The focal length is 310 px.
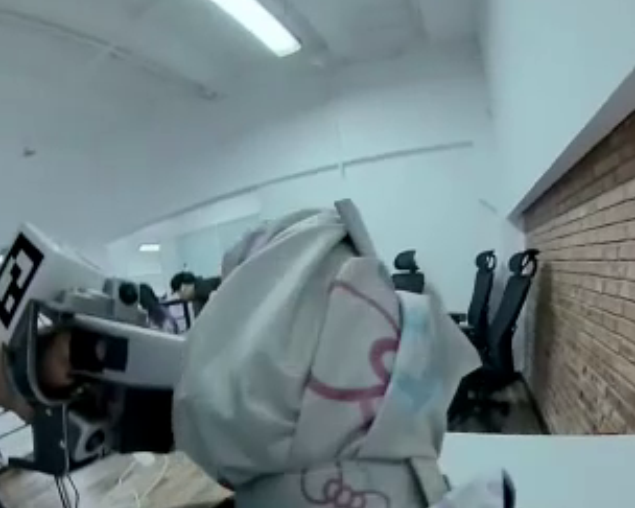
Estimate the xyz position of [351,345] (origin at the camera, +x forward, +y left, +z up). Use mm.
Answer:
(94, -11, -28)

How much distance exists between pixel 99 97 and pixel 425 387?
4316 millimetres

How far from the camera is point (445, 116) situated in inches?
105.20

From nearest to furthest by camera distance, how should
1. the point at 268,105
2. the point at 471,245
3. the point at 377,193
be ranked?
the point at 471,245, the point at 377,193, the point at 268,105

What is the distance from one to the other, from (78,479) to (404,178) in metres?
3.433

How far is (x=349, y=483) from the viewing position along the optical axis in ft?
0.249

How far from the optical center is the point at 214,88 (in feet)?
11.585

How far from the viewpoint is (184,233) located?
3.932m

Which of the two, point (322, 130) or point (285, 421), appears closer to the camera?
point (285, 421)

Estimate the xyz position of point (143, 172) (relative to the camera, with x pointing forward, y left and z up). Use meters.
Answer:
(4.002, 2.248, 1.131)

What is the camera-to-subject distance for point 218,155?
358.8cm

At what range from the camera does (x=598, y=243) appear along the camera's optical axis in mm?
920

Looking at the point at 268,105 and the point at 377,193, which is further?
the point at 268,105

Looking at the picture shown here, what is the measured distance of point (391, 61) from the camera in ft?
9.358

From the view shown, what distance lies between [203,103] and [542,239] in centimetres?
367.6

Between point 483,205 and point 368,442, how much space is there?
113.57 inches

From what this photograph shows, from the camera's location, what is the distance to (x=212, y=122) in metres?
3.599

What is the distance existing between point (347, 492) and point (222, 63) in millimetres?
3771

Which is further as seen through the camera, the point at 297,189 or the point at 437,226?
the point at 297,189

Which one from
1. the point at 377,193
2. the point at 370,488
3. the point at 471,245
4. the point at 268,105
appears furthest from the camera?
the point at 268,105

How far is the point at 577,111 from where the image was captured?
75.0 cm

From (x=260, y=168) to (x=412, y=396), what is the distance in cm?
351.0

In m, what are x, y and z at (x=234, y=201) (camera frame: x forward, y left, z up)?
(3.599, 0.917, 0.597)
